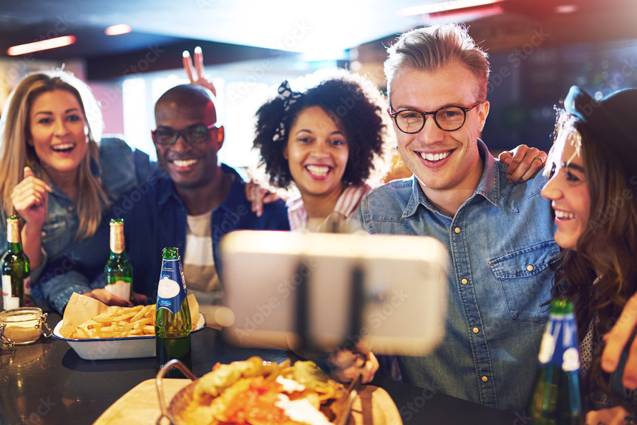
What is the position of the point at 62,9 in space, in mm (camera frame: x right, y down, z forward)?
(-2120, -1681, 4142)

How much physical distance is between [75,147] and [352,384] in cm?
173

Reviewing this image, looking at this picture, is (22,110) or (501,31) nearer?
(22,110)

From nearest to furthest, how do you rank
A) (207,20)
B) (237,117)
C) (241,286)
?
(241,286) < (207,20) < (237,117)

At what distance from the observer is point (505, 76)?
4395mm

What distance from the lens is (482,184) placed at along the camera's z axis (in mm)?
1469

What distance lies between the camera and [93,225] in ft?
6.77

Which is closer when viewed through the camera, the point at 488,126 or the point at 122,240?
the point at 122,240

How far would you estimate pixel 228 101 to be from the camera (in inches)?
304

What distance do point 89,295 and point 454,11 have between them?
3.89 metres

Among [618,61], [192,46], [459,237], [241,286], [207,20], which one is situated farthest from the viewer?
[192,46]

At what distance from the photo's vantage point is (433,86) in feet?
4.71

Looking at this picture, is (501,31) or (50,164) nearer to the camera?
(50,164)

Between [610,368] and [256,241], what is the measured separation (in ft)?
4.43

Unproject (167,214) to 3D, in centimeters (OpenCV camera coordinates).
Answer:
(-61, 1, 203)

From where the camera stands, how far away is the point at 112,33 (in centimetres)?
530

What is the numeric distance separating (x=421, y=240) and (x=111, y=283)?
102 centimetres

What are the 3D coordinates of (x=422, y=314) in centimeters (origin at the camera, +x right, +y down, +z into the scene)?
(31, 31, 154)

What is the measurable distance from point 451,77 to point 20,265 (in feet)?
4.92

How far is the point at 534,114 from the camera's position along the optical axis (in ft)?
14.0

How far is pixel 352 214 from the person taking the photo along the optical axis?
5.90 feet

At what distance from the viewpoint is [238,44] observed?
21.3 feet

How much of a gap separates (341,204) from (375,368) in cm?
82
